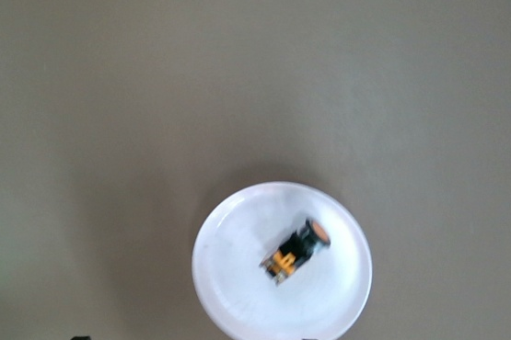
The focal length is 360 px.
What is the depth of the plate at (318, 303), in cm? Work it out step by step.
Actual size ≈ 18.7 cm
Opposite edges: (192, 268), (371, 268)
Size in pixels = 371 - 192 = 179 px
Depth = focal length × actual size / size in pixels = 360 × 18.7 / 179 = 37.6 cm
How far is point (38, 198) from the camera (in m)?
0.453
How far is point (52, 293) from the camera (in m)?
0.474
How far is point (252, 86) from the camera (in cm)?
36.1
